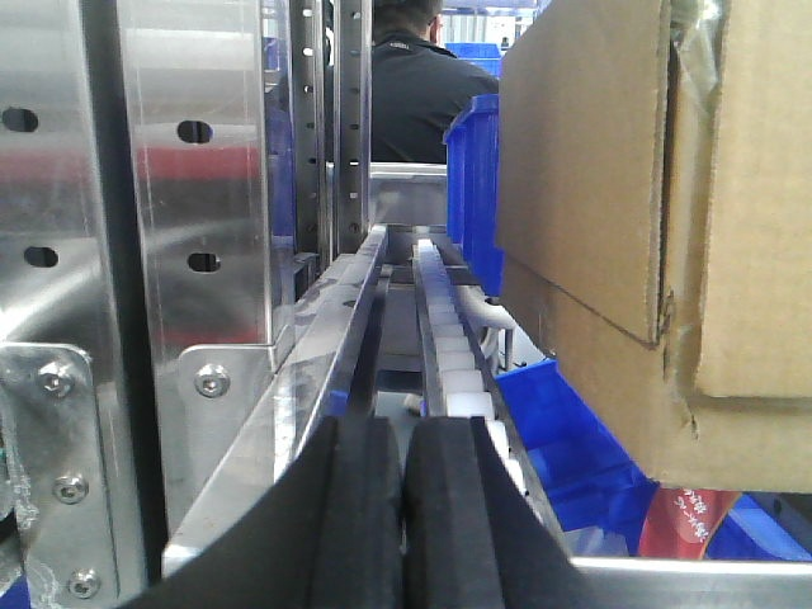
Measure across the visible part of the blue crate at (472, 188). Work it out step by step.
Actual size: about 17.9 cm
Edge pixels: (470, 104), (476, 276)
Size in pixels = sqrt((476 - 470)^2 + (276 - 104)^2) = 172 px
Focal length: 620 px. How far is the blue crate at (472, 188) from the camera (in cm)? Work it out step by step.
Distance from the camera = focal length * actual size / size in pixels = 620 * 17.9 / 172 = 64.5 cm
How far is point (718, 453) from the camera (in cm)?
21.7
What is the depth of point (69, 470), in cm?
25.7
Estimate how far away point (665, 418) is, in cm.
21.7
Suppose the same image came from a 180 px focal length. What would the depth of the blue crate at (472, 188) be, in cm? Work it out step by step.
Distance from the camera = focal length * actual size / size in pixels = 180 * 17.9 / 172 = 18.7 cm
